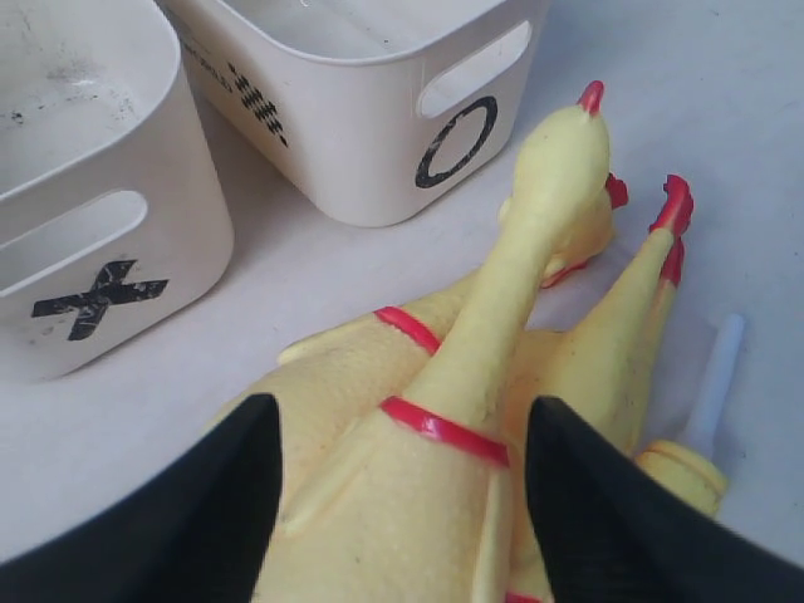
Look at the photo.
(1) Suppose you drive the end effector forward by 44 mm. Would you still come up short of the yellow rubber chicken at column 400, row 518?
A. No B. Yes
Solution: B.
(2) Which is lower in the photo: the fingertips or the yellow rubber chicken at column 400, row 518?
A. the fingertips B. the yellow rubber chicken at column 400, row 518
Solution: B.
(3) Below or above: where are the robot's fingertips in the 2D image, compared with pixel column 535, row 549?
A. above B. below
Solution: A.
